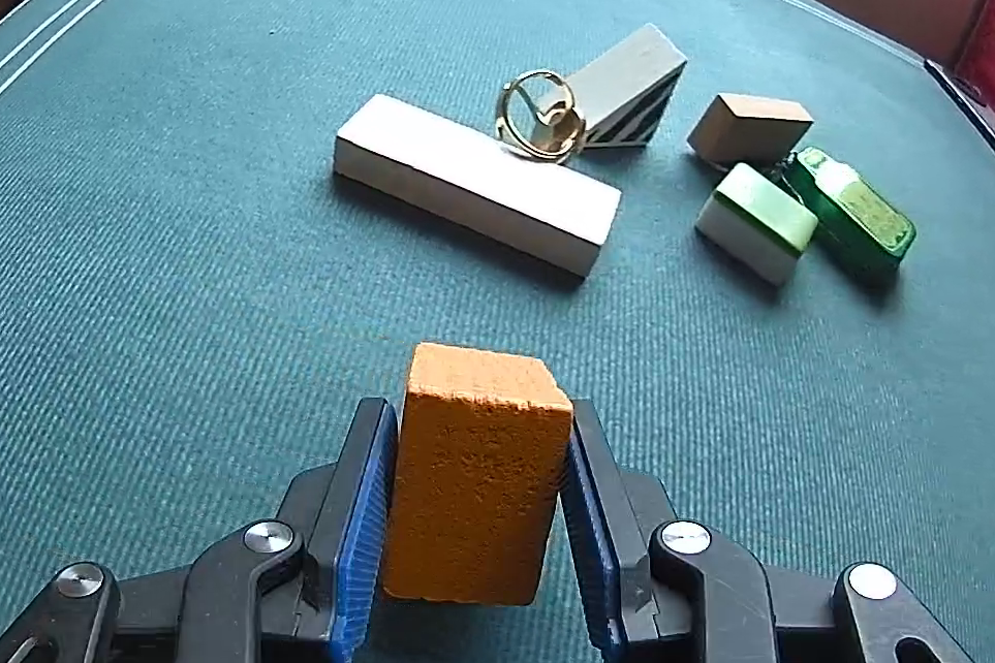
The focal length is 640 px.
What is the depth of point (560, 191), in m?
0.199
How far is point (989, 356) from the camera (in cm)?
21.7
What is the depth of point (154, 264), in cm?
16.6
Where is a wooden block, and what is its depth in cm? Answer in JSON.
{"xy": [432, 162], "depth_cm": 19.6}
